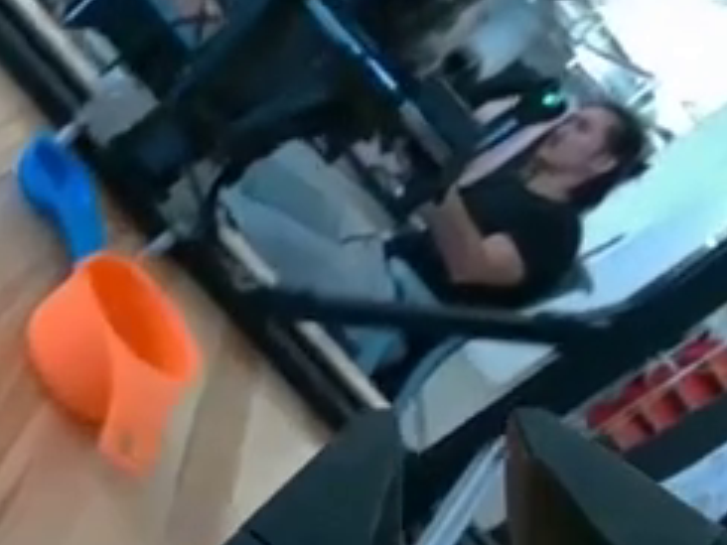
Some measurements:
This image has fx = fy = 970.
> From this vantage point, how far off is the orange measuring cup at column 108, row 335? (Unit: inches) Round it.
19 in or so.
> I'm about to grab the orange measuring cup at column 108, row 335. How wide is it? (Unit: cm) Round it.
Somewhere near 9 cm.
